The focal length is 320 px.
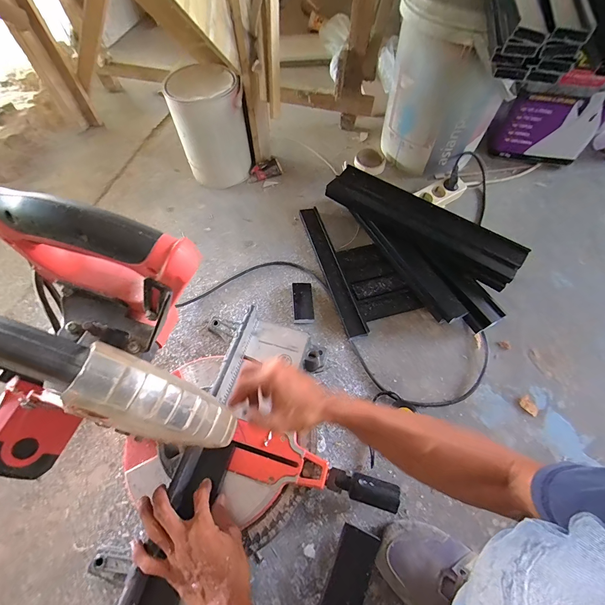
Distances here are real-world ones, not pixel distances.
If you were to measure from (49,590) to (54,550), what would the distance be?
0.05 m

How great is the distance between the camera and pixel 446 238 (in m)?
0.69

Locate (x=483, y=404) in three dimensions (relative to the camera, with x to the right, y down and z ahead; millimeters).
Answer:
(341, 193, 596)

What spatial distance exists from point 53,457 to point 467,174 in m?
1.09

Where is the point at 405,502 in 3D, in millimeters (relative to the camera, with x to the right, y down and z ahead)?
(170, 330, 523)

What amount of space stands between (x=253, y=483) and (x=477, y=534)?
14.16 inches

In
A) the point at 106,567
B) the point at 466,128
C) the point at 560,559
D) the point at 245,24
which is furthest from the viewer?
the point at 466,128

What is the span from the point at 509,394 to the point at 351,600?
45.0 centimetres

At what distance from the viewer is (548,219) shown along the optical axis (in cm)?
75.3

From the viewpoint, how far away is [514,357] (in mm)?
641

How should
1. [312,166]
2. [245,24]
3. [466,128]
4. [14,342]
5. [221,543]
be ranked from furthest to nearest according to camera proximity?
[312,166] → [466,128] → [245,24] → [221,543] → [14,342]

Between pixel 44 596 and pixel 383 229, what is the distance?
86.9cm

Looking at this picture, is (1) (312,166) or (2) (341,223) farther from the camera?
(1) (312,166)

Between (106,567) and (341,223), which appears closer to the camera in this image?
(106,567)

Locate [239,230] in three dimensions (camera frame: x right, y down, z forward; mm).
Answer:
(-161, -183, 806)

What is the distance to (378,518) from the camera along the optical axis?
512 millimetres

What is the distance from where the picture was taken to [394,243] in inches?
28.16

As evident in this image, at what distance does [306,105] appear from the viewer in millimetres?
951

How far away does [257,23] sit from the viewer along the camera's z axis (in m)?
0.62

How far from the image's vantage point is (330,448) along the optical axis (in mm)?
563

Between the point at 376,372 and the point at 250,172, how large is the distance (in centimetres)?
63.9

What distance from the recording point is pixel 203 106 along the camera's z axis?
2.310 feet

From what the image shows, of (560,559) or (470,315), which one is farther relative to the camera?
(470,315)
